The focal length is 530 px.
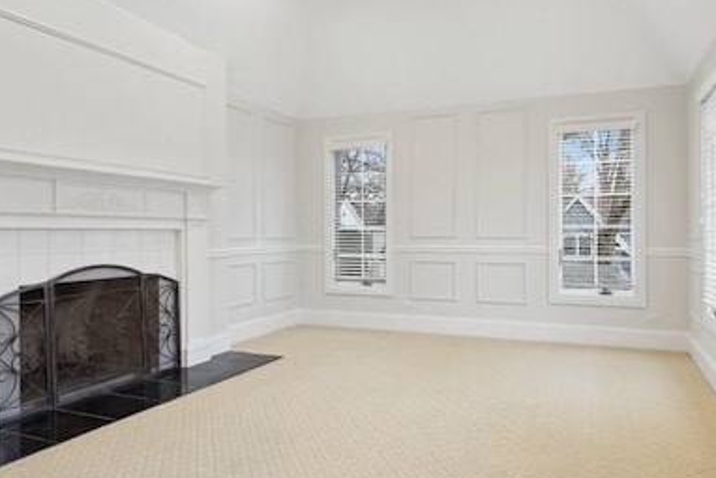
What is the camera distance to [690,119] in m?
4.60

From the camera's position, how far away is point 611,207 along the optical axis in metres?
5.15

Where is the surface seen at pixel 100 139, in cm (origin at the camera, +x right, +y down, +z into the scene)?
(-180, -71, 412)

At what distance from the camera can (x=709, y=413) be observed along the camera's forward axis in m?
3.10

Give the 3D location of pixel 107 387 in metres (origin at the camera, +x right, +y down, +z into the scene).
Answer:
(-1.80, 1.09, 4.22)

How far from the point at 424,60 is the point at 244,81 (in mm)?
1864

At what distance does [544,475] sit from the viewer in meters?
2.42

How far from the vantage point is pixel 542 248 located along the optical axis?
17.8 feet

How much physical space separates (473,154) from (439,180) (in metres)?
0.49

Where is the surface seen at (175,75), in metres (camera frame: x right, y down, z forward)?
(-1.46, -1.34, 4.65)

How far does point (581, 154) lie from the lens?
528 cm

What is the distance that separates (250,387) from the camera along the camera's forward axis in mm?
4149

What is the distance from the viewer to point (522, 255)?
556 centimetres

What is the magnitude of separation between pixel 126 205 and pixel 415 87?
10.4 ft

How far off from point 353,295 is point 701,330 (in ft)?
12.5

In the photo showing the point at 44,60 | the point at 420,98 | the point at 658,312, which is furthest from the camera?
the point at 420,98

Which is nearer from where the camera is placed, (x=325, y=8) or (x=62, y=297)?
(x=62, y=297)

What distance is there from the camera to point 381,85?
6.01 metres

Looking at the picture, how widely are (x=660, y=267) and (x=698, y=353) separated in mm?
972

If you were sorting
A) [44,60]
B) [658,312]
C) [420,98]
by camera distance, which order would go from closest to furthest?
[44,60], [658,312], [420,98]

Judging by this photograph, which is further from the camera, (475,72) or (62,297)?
(475,72)

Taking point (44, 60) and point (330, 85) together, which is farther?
point (330, 85)

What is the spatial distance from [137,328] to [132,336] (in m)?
0.07
